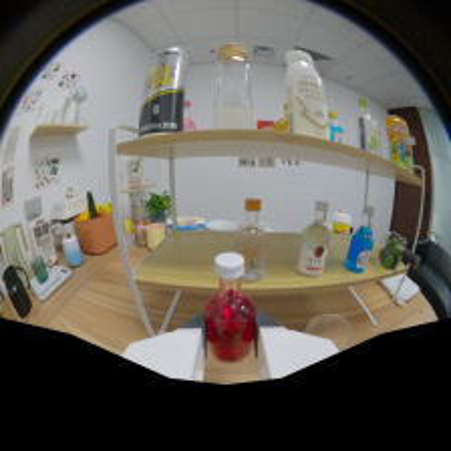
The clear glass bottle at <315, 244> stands 9.1 centimetres high.
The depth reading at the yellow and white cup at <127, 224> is 64.0 centimetres.
